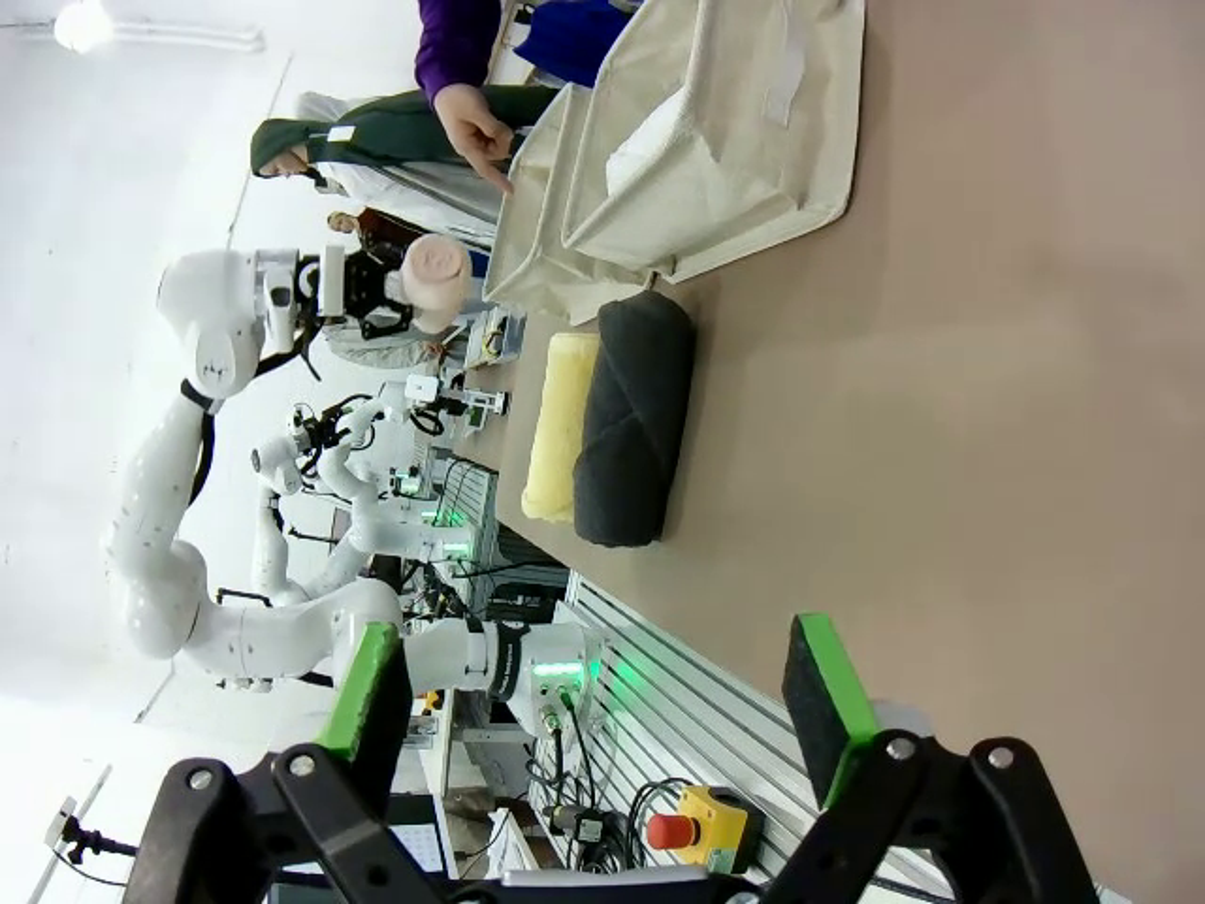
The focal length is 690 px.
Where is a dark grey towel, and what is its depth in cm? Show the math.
Position in the image: (637, 396)
Opposite edges: (614, 545), (653, 291)
Apparent span = √((653 - 614)² + (545 - 291)²) = 257 px
Real span ≈ 21.7 cm
Depth = focal length · real span / apparent span = 690 · 21.7 / 257 = 58.3 cm
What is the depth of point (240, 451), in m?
4.622
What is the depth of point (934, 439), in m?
0.330
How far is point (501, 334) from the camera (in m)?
2.300
